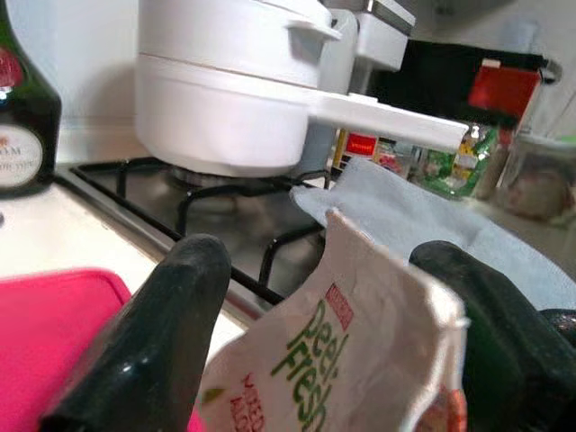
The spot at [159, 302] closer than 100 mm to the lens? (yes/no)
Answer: yes
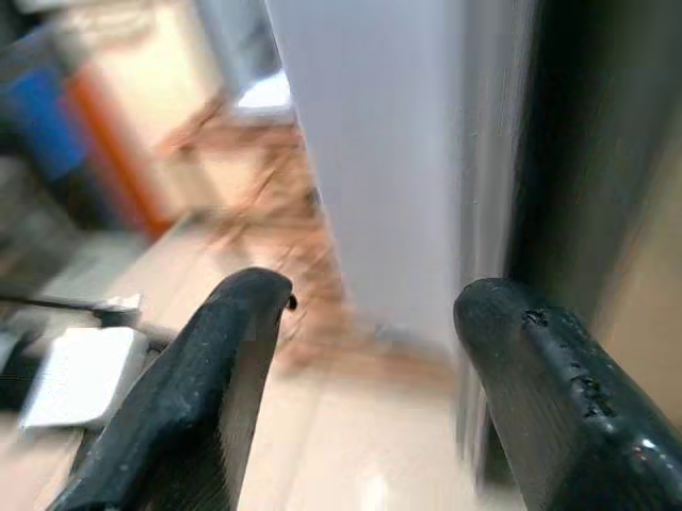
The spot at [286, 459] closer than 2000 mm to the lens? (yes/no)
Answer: yes
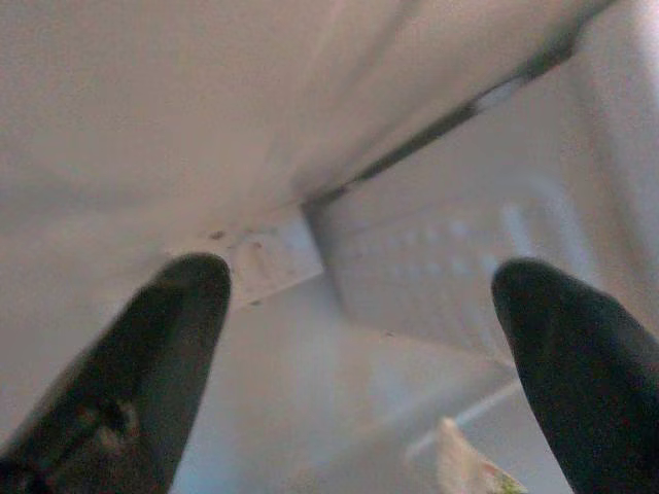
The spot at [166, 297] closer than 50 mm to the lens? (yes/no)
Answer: no
